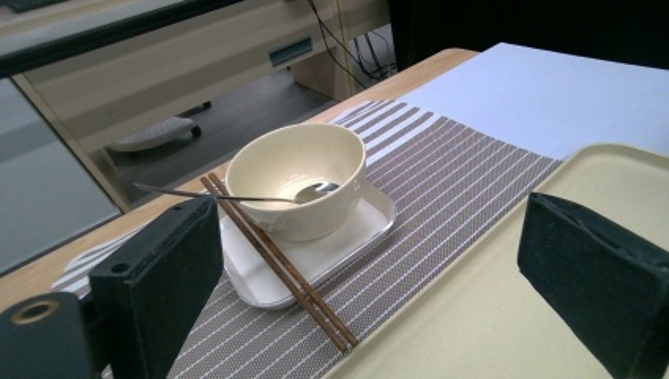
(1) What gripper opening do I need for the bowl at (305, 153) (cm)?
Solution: About 11.5 cm.
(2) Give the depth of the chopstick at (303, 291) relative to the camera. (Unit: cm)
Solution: Close to 25.6 cm.
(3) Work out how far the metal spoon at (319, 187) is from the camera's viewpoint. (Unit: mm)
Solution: I'd say 336 mm.
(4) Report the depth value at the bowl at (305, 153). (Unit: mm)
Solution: Estimated at 341 mm.
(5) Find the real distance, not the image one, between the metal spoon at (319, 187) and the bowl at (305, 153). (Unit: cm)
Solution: Just about 3.6 cm.
